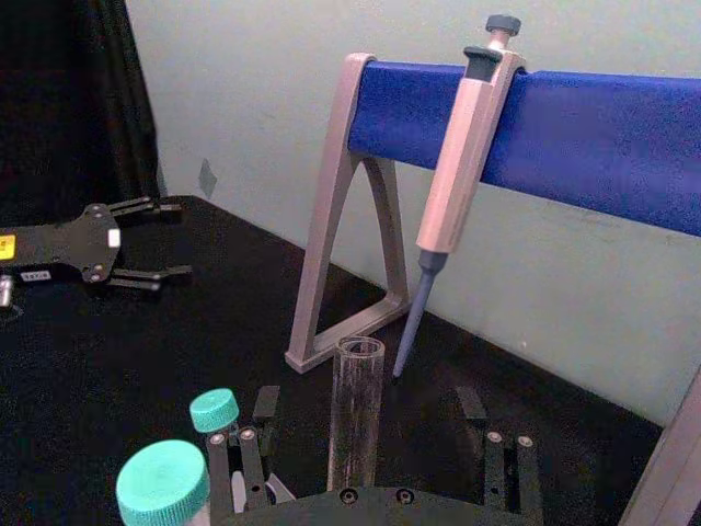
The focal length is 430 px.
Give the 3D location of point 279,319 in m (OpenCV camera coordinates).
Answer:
(-0.076, 0.063, 0.482)

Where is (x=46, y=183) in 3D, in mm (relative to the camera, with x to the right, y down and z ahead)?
(-592, -157, 839)

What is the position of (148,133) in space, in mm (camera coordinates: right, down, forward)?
(-416, -272, 894)

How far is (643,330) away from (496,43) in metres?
0.26

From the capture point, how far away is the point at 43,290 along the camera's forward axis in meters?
0.53

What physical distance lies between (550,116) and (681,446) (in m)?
0.18

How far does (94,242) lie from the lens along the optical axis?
34.0 cm

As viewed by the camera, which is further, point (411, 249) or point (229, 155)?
point (229, 155)

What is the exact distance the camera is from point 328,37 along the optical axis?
0.49 m

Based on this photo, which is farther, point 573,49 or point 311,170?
point 311,170

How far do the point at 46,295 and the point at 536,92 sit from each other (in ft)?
1.85

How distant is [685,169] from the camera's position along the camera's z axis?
0.20m

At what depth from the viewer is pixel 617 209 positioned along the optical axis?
21.9 centimetres

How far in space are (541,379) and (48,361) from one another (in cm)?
46.9

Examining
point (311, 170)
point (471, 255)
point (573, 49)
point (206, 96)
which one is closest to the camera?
point (573, 49)

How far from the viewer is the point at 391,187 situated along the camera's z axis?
0.41 meters

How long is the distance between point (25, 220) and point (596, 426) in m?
0.99

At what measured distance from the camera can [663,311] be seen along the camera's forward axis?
33.3cm

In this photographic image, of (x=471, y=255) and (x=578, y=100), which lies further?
(x=471, y=255)

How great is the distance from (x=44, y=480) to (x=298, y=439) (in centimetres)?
17.9

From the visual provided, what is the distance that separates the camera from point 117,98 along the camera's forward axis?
845mm

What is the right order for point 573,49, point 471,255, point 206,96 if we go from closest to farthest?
point 573,49
point 471,255
point 206,96

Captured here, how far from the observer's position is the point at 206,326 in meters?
0.47
